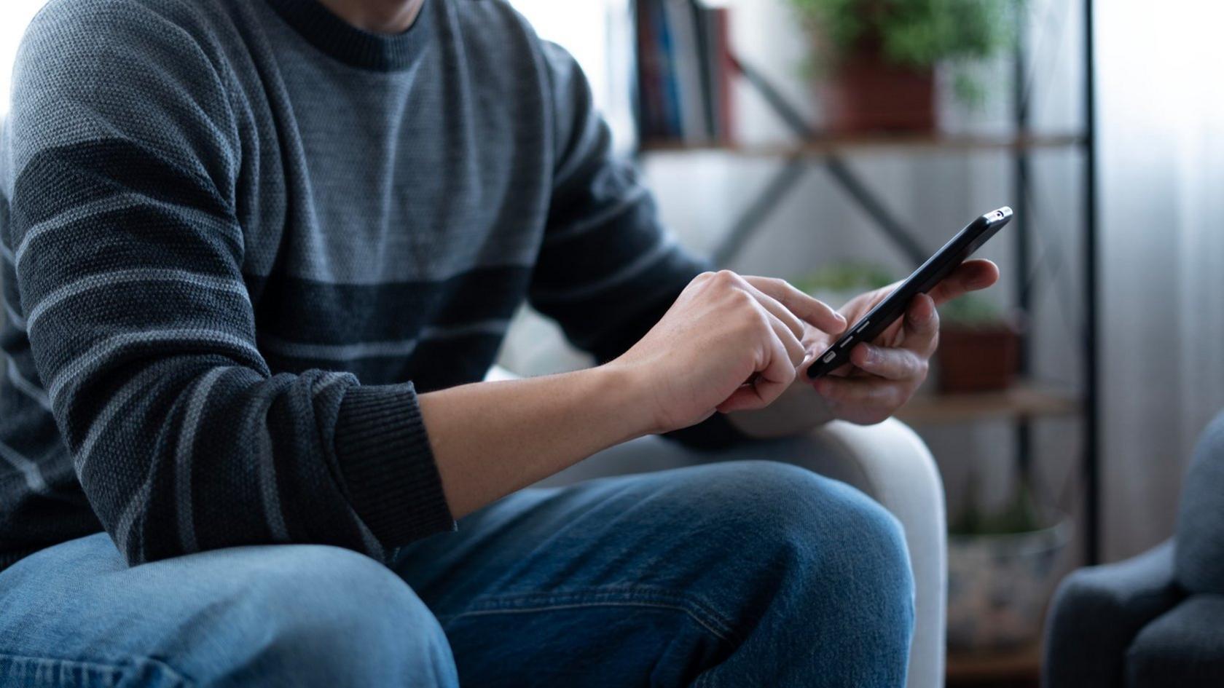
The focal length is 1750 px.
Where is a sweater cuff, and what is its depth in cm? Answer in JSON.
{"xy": [390, 464], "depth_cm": 119.6}
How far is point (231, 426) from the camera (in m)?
1.187
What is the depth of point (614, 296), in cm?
158.3
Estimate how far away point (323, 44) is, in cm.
139.0
